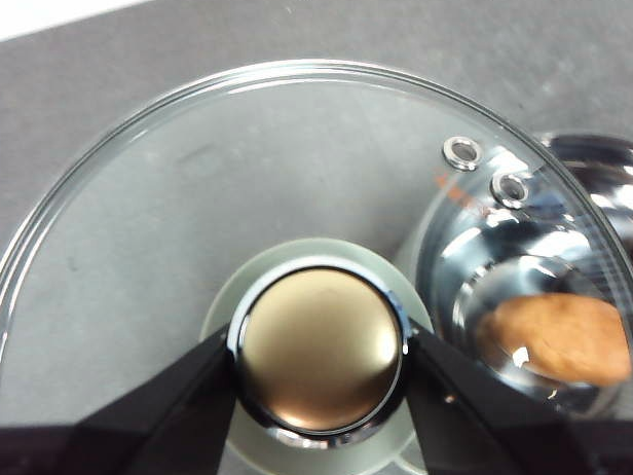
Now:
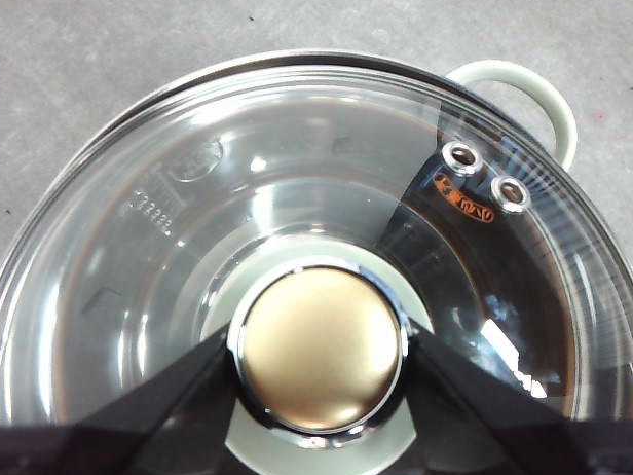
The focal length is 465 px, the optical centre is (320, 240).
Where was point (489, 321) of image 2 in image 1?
out of view
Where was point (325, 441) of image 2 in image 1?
moved
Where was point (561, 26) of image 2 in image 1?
out of view
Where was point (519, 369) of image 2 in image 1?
out of view
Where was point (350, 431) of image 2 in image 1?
moved
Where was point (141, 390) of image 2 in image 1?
on the gripper
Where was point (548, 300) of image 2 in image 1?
out of view
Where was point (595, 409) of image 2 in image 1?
out of view
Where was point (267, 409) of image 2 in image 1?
moved
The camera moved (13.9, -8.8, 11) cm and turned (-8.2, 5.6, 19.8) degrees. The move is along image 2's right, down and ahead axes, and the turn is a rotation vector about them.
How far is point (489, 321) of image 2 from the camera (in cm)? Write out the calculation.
Match in image 1: out of view, so can't triangulate
Depth ≈ 17.2 cm
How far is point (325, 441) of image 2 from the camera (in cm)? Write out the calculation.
Match in image 1: it moved, so can't triangulate
Depth ≈ 10.2 cm
